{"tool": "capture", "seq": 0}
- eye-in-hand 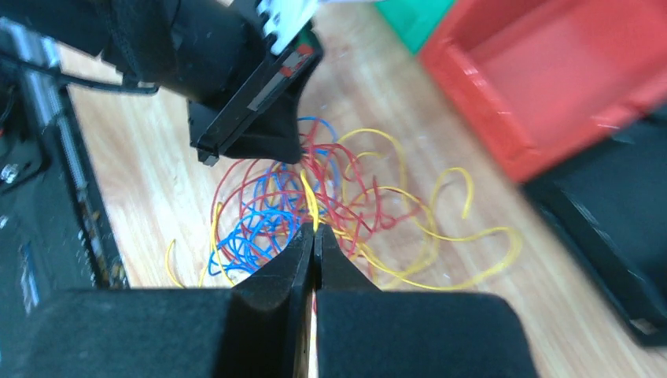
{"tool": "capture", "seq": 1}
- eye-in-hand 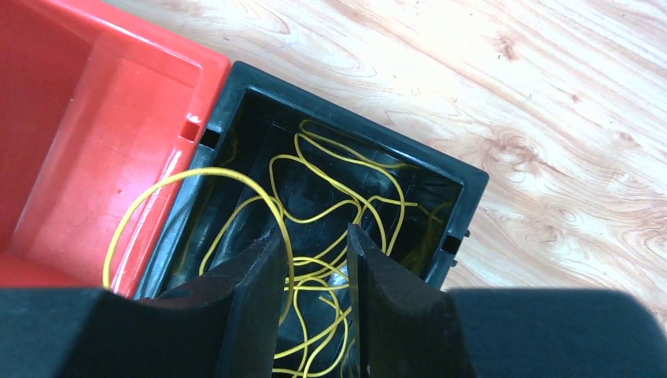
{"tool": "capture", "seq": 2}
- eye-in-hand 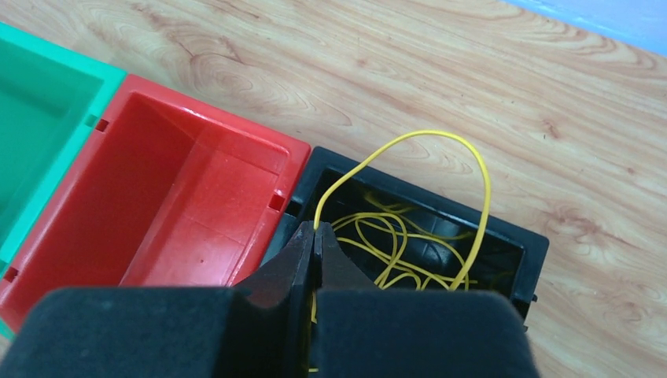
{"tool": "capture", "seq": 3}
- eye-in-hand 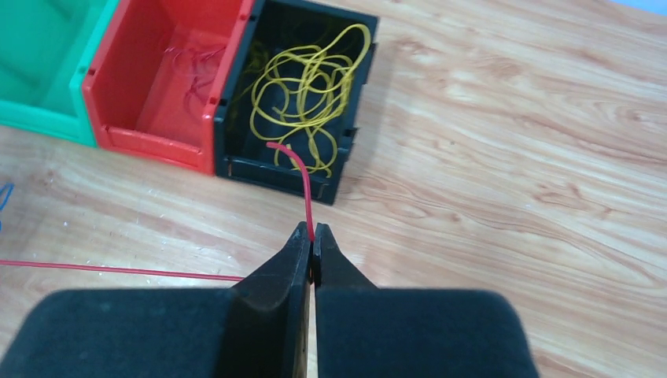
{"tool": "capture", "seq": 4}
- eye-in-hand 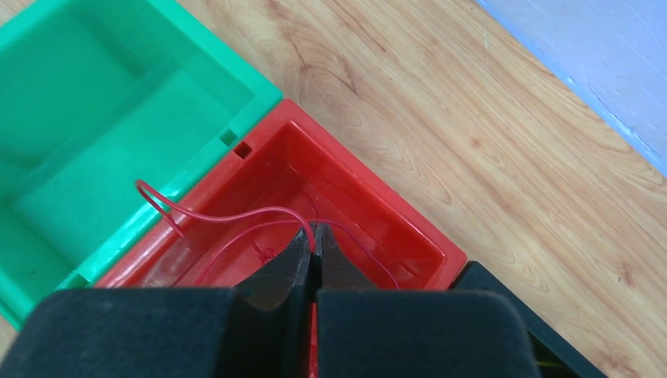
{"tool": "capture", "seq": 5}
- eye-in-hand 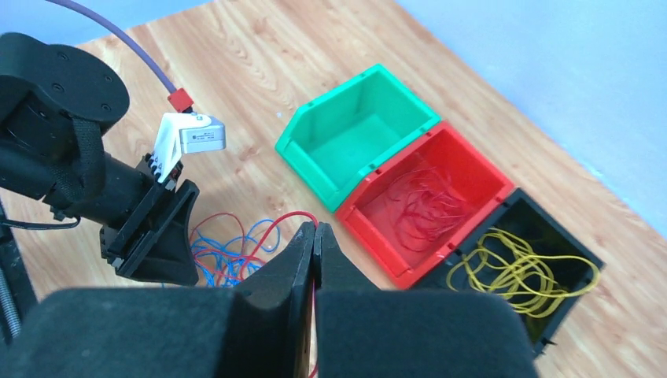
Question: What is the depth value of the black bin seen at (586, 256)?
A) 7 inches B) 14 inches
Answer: B

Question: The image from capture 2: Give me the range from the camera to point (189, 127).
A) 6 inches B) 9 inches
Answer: B

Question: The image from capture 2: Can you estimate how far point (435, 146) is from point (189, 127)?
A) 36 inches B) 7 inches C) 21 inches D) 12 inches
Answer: B

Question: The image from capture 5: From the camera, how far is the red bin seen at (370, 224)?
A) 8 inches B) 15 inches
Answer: B

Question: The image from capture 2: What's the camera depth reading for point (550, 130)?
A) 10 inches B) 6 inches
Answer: A

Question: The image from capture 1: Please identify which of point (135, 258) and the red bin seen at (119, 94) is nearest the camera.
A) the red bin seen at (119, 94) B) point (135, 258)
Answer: B

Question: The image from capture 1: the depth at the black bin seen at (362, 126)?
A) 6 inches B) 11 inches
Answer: A

